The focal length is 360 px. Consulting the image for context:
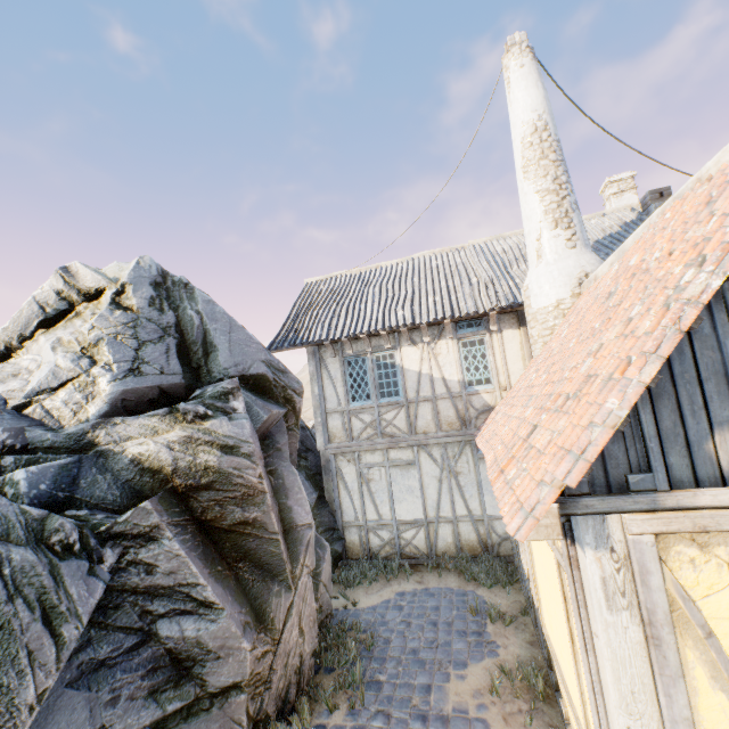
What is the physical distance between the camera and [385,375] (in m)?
9.54

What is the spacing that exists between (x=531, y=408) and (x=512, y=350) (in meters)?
4.59

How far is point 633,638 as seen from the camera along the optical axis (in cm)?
243

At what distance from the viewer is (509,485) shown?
10.3 feet

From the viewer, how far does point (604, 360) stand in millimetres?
2943

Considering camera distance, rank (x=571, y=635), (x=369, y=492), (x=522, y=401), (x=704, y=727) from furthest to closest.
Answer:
(x=369, y=492)
(x=522, y=401)
(x=571, y=635)
(x=704, y=727)

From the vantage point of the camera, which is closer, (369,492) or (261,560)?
(261,560)

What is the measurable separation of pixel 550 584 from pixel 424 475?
5145 mm

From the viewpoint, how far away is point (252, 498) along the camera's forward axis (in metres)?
5.13

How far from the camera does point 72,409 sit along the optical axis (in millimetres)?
4836

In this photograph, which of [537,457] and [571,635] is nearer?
[537,457]

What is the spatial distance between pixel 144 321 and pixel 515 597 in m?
8.32

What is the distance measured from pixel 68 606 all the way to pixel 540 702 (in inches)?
216

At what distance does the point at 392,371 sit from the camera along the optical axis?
374 inches

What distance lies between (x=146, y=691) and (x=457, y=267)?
1083 cm

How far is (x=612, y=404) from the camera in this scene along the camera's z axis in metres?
2.22

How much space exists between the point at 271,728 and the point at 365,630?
241 cm

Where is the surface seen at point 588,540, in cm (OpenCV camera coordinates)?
(156, 123, 255)

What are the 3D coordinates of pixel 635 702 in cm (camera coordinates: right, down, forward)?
(178, 223, 240)

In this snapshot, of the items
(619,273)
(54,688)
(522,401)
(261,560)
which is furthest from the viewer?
(522,401)

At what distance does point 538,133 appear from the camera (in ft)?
26.5

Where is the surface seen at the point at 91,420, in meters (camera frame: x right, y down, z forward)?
(-3.59, 0.74, 4.80)

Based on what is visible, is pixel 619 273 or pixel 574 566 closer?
pixel 574 566
